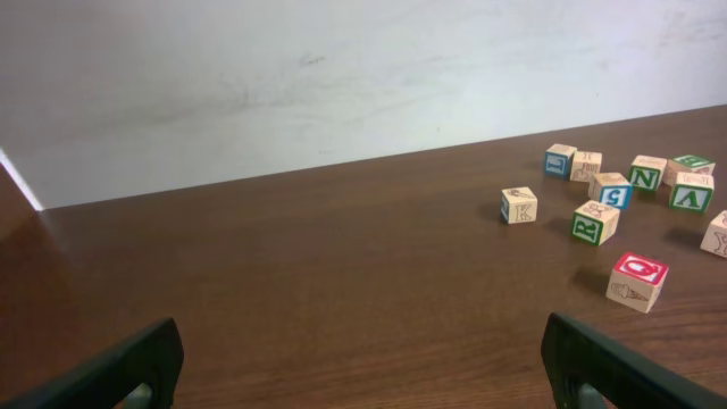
Query: Grasp planning: width of the butterfly block seen at <518, 205>?
Result: around 1.4 inches
Query: Between the numbered block seen at <637, 280> and the butterfly block seen at <518, 205>, which is further from where the shot was taken?
Result: the butterfly block
